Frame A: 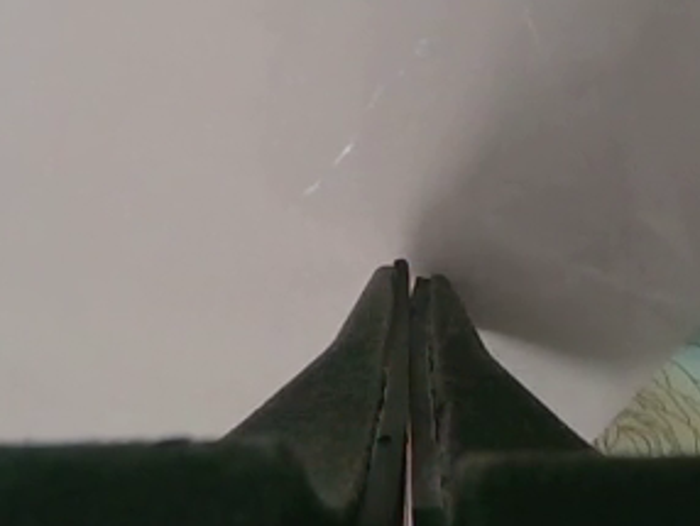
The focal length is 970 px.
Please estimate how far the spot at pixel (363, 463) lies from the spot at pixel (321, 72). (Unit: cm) about 8.4 cm
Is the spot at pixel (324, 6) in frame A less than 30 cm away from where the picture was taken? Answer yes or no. yes
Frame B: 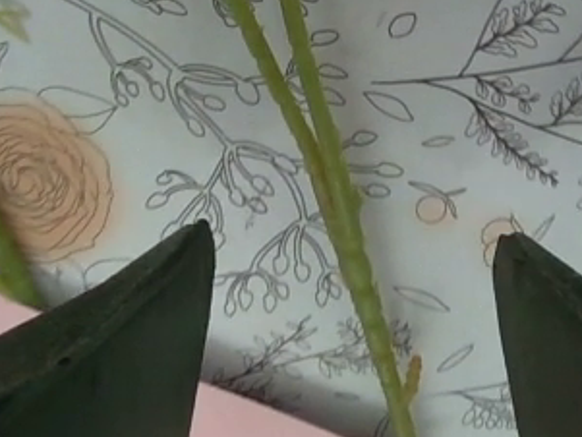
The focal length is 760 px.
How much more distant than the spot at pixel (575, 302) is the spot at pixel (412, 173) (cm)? about 6.3 cm
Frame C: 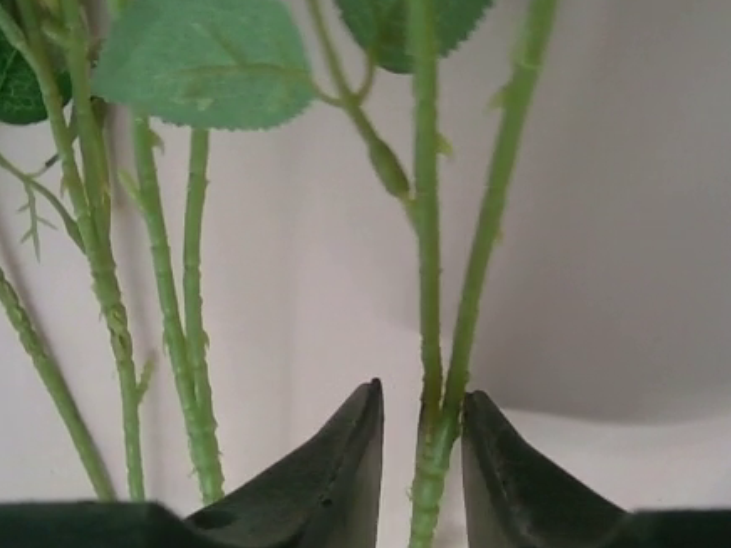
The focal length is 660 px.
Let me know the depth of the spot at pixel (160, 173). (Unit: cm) about 19.3 cm
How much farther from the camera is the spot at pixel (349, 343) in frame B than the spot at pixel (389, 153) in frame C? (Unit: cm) 3.1 cm
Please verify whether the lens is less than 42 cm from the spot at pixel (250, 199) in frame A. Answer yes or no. yes
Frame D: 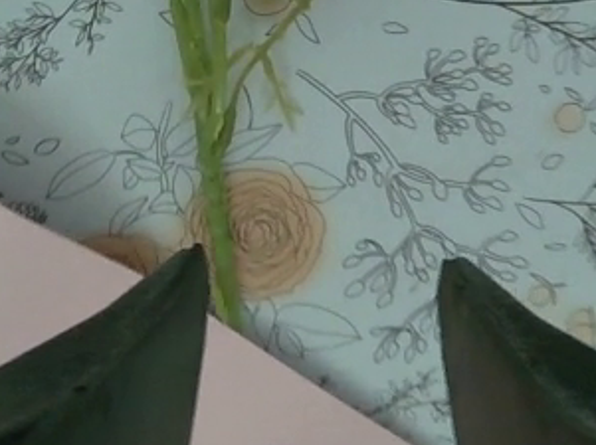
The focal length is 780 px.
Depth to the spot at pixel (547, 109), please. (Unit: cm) about 22.1 cm
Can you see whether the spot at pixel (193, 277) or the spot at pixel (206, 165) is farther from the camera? the spot at pixel (206, 165)
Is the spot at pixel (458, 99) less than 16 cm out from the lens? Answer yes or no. no
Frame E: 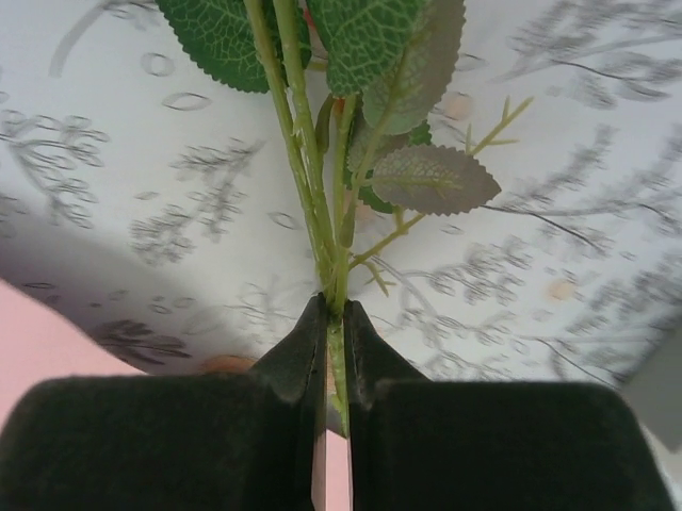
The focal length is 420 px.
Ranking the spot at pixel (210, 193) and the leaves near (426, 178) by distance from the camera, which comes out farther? the spot at pixel (210, 193)
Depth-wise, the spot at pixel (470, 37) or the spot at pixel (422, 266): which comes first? the spot at pixel (470, 37)
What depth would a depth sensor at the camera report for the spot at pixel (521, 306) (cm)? about 16.9 cm
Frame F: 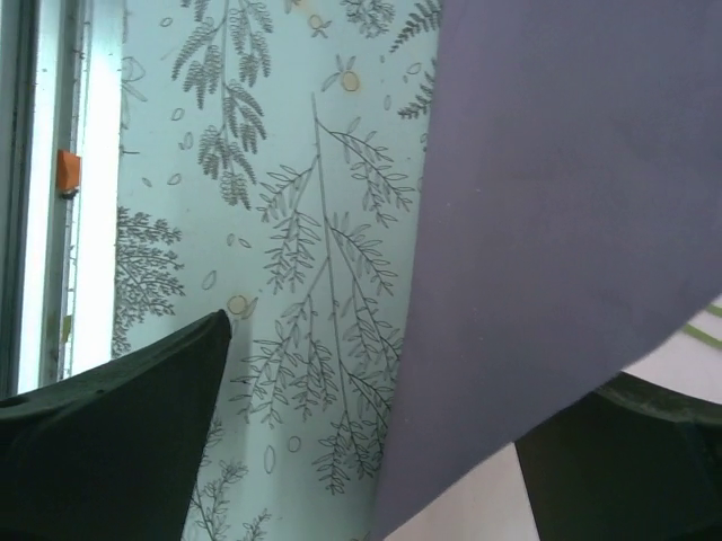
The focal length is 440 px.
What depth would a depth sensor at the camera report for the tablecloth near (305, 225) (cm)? about 18.5 cm
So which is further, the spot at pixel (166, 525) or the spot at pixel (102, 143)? the spot at pixel (102, 143)
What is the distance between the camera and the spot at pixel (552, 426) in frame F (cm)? about 10.2 cm
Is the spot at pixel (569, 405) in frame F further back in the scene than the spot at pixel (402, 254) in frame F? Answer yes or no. no
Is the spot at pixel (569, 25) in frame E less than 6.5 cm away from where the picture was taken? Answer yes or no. no
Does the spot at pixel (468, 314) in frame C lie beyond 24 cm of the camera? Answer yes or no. no
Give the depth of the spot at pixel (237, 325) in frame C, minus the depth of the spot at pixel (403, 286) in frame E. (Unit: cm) 3.7 cm
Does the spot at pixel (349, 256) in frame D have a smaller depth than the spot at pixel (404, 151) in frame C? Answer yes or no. no
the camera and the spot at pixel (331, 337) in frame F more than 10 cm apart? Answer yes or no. yes
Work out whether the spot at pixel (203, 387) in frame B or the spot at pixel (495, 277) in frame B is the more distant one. the spot at pixel (203, 387) in frame B
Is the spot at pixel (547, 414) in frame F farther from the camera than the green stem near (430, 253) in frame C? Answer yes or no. no
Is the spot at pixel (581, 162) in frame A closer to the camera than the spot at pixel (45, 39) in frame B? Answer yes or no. yes
